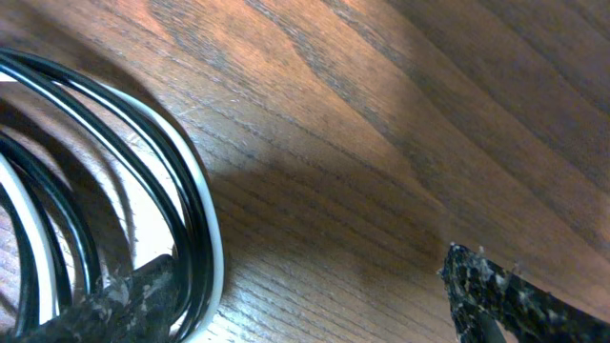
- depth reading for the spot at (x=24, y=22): 87 mm
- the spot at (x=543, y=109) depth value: 95 mm
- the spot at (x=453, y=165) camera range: 97 mm
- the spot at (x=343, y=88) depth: 93 mm
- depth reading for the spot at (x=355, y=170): 96 mm
